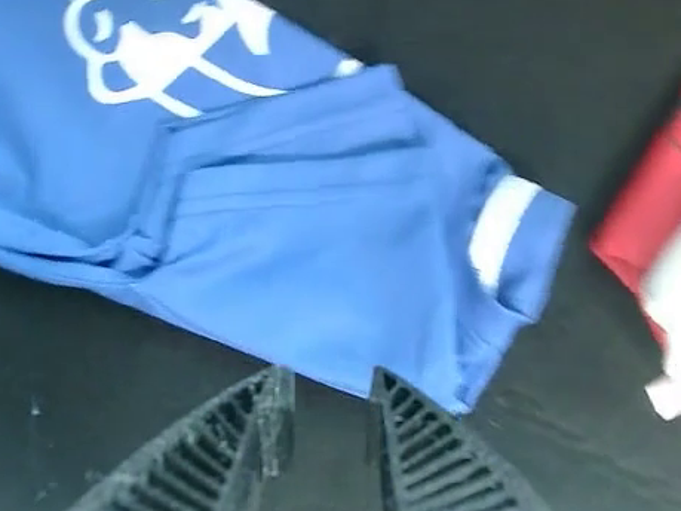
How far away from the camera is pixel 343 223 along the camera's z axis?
0.285m

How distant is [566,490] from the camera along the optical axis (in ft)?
0.973

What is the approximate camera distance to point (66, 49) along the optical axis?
0.280 meters

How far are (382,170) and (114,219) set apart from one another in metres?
0.115

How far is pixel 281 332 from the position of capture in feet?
0.905

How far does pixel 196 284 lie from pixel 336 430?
0.286 feet

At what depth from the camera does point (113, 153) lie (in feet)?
0.920

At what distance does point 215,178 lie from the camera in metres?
0.281

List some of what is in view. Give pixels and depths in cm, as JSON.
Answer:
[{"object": "folded blue shirt", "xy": [217, 159], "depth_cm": 28.4}]

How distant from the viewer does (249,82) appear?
28.6cm

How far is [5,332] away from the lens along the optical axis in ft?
0.910

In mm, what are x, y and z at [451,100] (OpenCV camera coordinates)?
(48, -67, 294)

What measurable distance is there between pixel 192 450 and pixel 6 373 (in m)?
0.210

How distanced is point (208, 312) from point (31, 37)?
0.438 ft

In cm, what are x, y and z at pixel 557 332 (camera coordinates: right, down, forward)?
(9.6, 3.4, 29.8)
